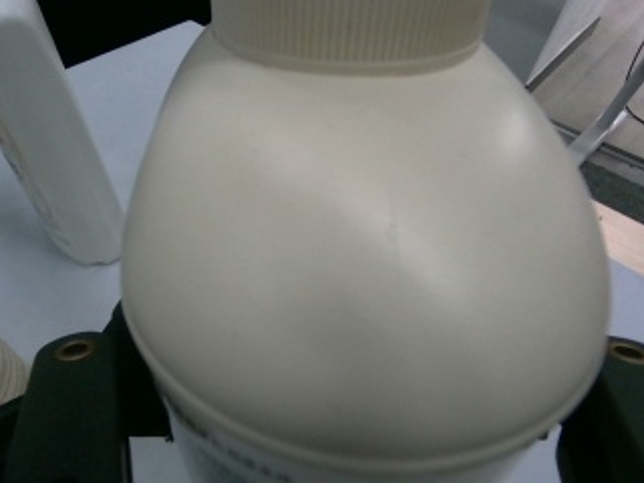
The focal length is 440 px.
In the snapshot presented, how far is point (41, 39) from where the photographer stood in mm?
204

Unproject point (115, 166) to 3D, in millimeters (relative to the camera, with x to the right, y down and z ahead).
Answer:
(-194, -71, 395)

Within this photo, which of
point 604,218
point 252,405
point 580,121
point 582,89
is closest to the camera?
point 252,405

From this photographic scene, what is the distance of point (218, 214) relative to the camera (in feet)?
0.194

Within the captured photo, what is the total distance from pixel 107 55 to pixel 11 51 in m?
0.364

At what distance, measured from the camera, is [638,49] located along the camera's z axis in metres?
1.981

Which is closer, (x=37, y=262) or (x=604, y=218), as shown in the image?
(x=37, y=262)

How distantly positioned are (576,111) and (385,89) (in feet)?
6.201

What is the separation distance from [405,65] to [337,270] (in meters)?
0.032

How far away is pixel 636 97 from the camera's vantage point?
1738 mm

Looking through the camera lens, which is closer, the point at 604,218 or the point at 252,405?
the point at 252,405

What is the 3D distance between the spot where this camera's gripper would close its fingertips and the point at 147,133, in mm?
378

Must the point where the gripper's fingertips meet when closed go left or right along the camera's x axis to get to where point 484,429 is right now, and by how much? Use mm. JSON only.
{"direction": "right", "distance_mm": 23}

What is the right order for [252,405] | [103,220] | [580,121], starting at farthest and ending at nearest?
[580,121] → [103,220] → [252,405]

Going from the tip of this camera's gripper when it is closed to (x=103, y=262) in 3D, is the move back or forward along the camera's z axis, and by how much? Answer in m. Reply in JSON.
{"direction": "forward", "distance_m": 0.215}

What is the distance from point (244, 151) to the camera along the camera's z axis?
60 mm

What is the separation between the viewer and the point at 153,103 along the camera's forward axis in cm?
46.0

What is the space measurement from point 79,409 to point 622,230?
0.484 m

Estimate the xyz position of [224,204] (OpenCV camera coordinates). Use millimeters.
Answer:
(-13, -5, 59)

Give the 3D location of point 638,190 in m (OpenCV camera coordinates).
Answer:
(0.959, -0.156, 1.418)

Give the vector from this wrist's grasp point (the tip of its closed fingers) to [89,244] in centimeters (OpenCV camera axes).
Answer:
(-17.0, -0.4, 19.6)

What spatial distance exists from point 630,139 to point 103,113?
1714mm

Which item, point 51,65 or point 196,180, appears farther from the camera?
point 51,65

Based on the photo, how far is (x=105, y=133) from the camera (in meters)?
0.424

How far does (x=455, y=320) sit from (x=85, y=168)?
0.278 m

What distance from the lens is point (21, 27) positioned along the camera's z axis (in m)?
0.192

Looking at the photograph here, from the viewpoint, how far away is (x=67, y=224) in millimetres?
291
